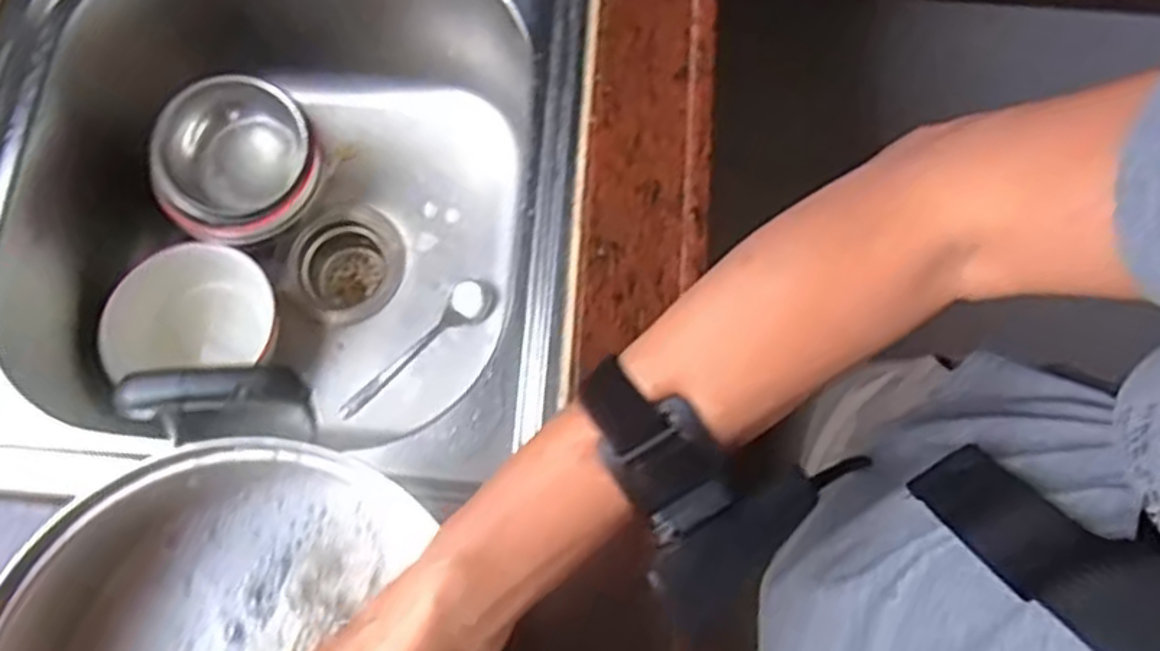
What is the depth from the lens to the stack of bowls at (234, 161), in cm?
72.3
